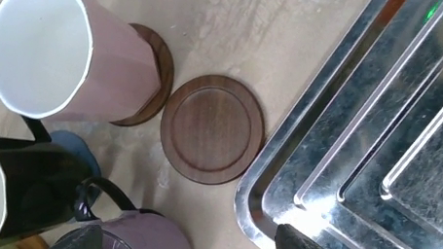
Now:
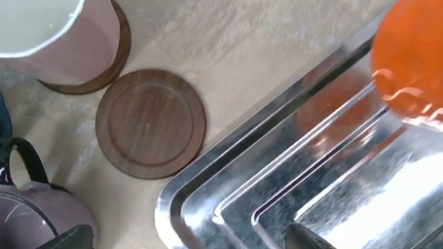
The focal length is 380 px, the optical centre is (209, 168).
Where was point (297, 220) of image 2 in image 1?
[389, 187]
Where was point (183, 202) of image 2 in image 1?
[262, 197]
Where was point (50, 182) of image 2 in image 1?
[138, 208]
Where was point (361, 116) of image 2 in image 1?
[438, 48]
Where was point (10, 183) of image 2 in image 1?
[94, 218]
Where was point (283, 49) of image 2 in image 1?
[322, 8]
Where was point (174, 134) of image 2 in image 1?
[234, 133]
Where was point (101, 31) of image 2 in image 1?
[128, 62]
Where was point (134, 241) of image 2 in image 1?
[226, 245]
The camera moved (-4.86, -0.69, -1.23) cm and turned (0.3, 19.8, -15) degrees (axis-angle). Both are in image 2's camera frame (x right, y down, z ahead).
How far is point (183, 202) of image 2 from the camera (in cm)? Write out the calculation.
Match in image 1: (262, 197)
Lens distortion: small
Corrected for the turn = (262, 197) rotated by (-0.3, -19.8, 15) degrees = (121, 195)
Disparity in x = 121 - 183 = -62 px
Pixels from centre = 121 - 209 = -88 px
Depth = (focal length * move right - pixels from centre * move ahead) / disparity = (380 * (-4.86) - (-88) * (-1.23)) / (-62) = (-1846.8 - 108.24) / (-62) = -1955.04 / (-62) = 31.5 cm
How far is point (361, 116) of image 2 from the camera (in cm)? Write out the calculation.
Match in image 1: (438, 48)
Lens distortion: small
Corrected for the turn = (438, 48) rotated by (-0.3, -19.8, 15) degrees = (305, 105)
Disparity in x = 305 - 361 = -56 px
Pixels from centre = 305 - 209 = 96 px
Depth = (focal length * move right - pixels from centre * move ahead) / disparity = (380 * (-4.86) - 96 * (-1.23)) / (-56) = (-1846.8 - (-118.08)) / (-56) = -1728.72 / (-56) = 30.9 cm
